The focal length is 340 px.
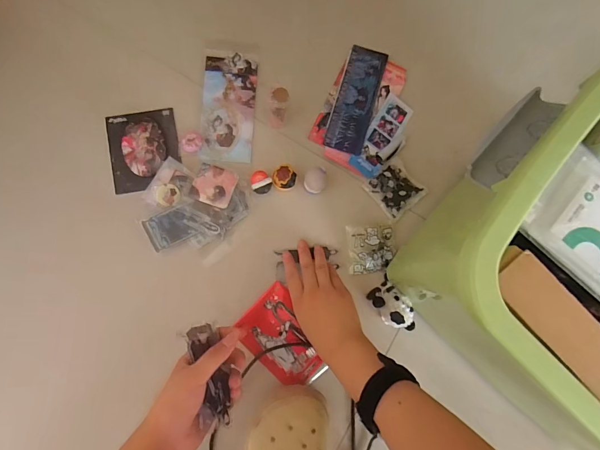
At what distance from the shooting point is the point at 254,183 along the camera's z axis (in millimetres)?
491

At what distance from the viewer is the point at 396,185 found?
524 millimetres

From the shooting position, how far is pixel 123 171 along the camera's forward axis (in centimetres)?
49.2

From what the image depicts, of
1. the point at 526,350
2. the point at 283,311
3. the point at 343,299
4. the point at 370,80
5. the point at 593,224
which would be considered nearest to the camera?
the point at 526,350

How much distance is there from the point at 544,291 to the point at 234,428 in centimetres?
40.0

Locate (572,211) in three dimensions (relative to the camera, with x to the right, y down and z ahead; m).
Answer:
(0.225, -0.011, 0.296)

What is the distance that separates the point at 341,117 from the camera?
1.752 ft

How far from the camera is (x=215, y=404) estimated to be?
1.146ft

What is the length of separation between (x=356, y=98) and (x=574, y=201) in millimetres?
332

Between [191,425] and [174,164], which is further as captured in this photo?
[174,164]

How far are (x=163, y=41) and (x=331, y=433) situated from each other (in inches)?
26.15

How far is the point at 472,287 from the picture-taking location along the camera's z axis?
0.25 m

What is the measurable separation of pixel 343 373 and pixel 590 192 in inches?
11.36

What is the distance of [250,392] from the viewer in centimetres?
46.2

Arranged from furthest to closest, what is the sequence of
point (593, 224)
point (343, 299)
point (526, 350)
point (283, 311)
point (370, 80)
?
point (370, 80), point (283, 311), point (343, 299), point (593, 224), point (526, 350)

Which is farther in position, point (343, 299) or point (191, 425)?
point (343, 299)

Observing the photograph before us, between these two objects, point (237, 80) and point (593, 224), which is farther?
point (237, 80)

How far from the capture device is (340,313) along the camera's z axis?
413 millimetres

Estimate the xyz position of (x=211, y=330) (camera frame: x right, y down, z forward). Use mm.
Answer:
(-100, 118, 380)

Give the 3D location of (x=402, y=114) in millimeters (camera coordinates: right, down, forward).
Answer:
(161, -176, 553)

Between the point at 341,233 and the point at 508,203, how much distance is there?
0.28 metres

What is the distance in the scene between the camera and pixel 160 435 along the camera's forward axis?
304 mm

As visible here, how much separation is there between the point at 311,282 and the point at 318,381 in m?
0.15
